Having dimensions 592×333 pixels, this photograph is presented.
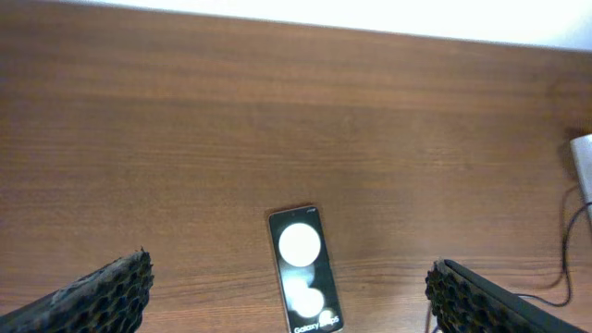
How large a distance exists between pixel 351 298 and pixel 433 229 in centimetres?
16.3

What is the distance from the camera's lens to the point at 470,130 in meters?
0.512

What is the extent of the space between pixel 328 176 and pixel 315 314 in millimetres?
188

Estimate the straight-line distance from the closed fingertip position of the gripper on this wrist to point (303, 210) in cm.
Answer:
32.5

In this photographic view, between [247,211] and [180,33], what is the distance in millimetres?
290

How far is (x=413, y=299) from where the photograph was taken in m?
0.423

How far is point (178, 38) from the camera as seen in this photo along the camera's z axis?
1.486 ft

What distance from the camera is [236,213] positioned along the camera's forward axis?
1.337 ft

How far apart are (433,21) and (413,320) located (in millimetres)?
479

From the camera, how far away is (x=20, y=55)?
1.329 ft

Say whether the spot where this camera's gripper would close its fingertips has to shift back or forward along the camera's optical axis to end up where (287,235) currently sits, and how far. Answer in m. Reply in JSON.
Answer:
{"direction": "forward", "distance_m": 0.310}

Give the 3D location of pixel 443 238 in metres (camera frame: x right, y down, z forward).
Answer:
(0.223, 0.108, 0.454)

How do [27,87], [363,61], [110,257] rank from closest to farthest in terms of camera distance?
[110,257] → [27,87] → [363,61]

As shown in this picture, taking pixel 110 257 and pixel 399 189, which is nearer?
pixel 110 257

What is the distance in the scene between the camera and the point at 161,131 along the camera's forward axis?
41.6 centimetres

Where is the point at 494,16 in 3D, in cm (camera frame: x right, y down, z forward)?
(33.4, -25.5, 50.2)

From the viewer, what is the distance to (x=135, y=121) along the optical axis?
0.412 m

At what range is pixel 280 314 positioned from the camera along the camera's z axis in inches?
15.23

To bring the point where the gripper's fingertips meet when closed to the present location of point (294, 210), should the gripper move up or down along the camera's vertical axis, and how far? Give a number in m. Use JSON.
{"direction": "down", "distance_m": 0.026}

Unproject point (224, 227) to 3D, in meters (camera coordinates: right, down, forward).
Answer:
(-0.096, 0.080, 0.400)

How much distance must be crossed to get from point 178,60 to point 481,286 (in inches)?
18.53

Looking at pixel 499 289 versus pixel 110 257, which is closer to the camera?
pixel 499 289

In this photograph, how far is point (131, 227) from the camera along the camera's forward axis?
0.380m

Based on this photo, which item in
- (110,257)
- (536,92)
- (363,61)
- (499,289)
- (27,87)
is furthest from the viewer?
(536,92)

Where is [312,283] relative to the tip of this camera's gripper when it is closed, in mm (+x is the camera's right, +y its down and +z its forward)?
(22, 121, 302)

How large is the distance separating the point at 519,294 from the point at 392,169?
27.1 centimetres
